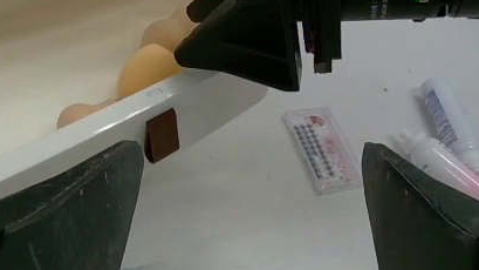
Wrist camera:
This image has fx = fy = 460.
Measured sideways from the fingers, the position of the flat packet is 2.7 inches right.
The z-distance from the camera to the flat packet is 22.4 inches.
